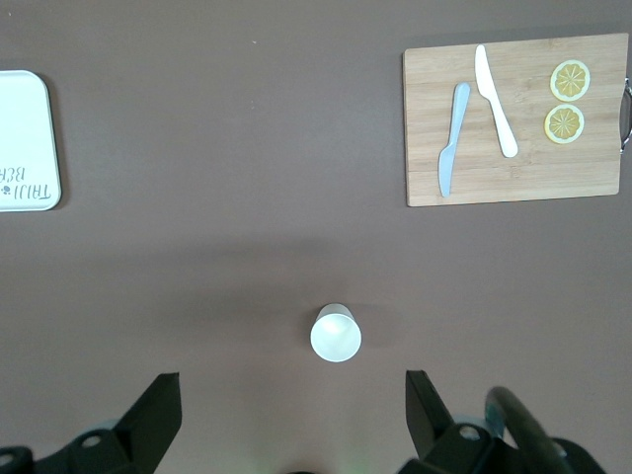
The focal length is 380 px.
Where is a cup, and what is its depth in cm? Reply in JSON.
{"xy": [337, 336], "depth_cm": 58.0}
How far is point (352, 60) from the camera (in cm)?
59.3
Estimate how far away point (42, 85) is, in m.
0.60
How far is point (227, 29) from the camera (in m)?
0.59
